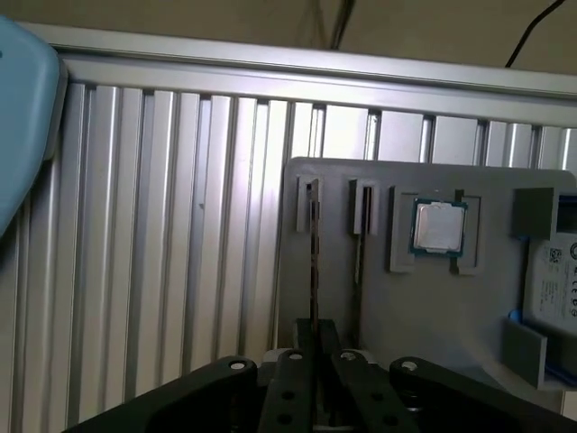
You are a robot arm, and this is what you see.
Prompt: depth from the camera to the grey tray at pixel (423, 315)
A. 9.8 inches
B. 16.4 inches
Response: A

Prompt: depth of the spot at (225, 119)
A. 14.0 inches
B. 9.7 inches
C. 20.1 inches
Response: B

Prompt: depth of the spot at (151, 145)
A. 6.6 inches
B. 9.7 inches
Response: B

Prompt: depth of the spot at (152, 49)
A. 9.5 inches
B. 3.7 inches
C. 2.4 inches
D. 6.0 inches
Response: A

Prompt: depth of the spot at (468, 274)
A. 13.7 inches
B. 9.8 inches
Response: B

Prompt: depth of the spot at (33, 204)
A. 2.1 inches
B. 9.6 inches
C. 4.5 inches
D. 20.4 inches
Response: B

